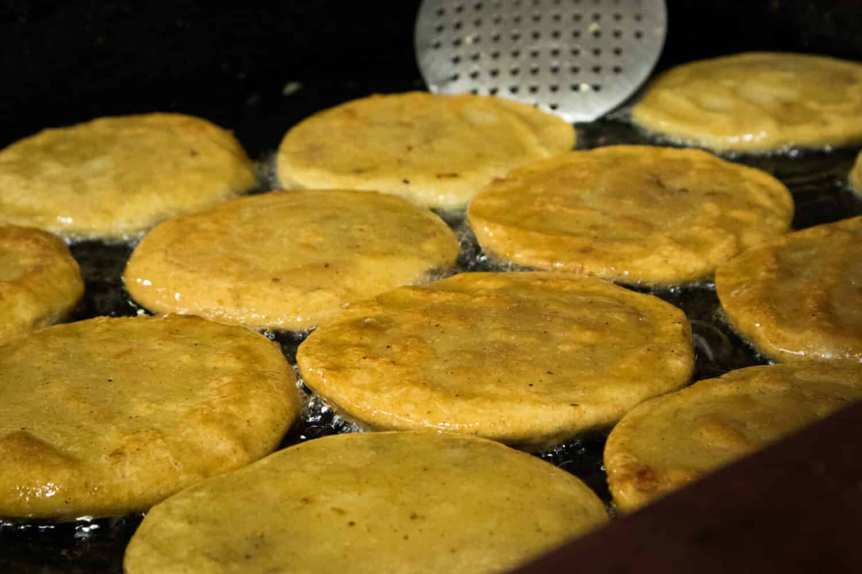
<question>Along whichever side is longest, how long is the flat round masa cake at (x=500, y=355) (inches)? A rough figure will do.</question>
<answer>The longest visible dimension of the flat round masa cake at (x=500, y=355) is 4 in.</answer>
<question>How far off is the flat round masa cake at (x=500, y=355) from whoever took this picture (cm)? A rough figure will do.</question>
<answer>Along the camera's viewing axis, the flat round masa cake at (x=500, y=355) is 44 cm out.</answer>
